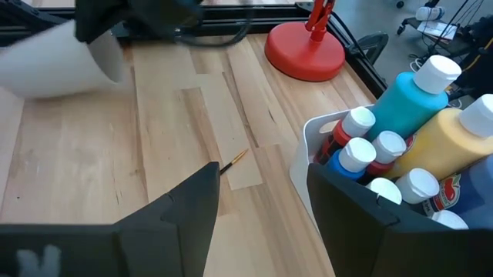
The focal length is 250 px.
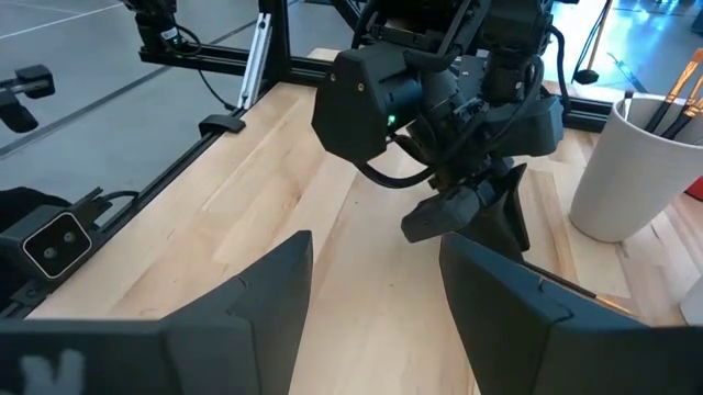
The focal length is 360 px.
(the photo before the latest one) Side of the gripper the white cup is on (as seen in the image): left
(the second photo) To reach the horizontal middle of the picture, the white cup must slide left.
